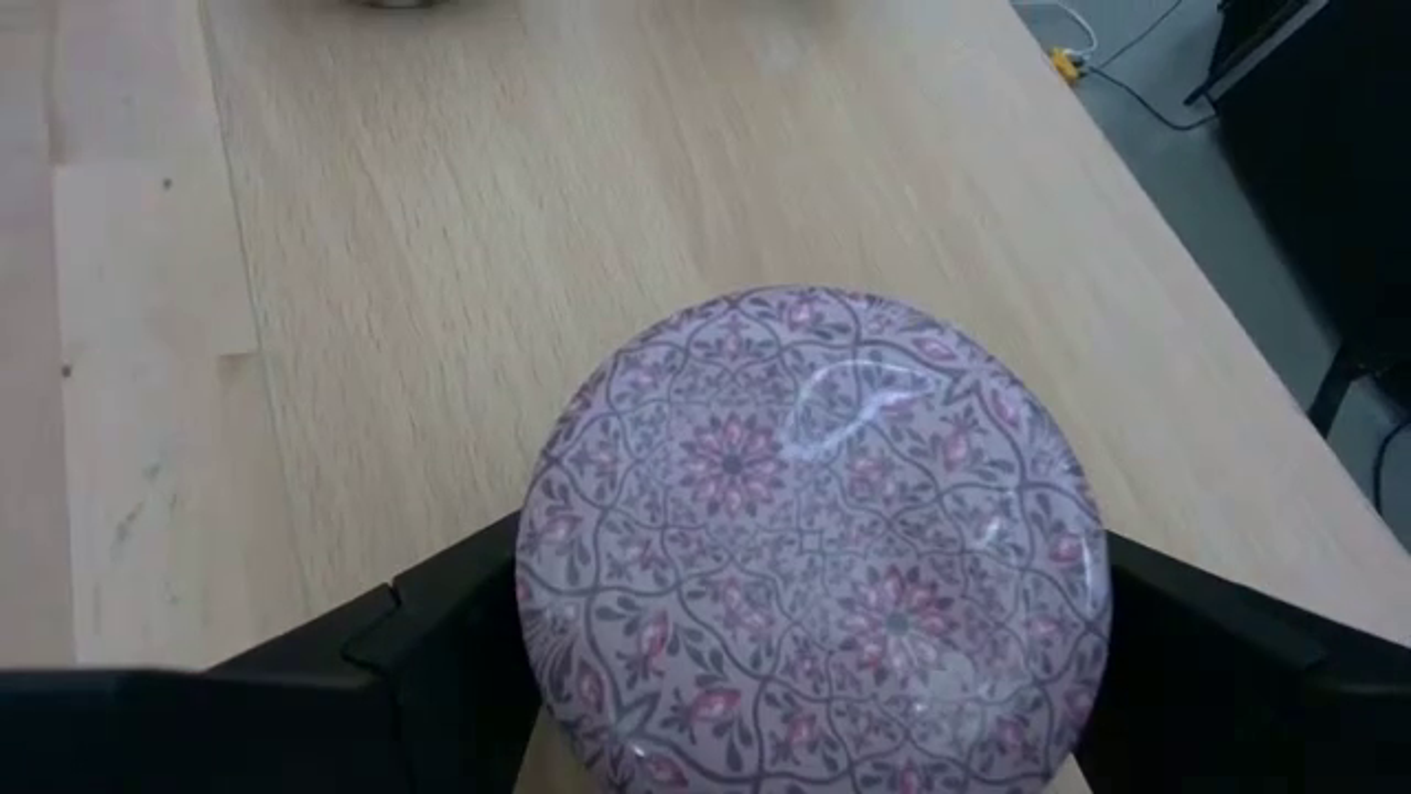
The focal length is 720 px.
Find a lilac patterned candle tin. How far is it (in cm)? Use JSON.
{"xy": [814, 541], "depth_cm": 7.5}
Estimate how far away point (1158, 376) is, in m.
0.141
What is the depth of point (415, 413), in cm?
10.5
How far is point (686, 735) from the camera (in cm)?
7.1
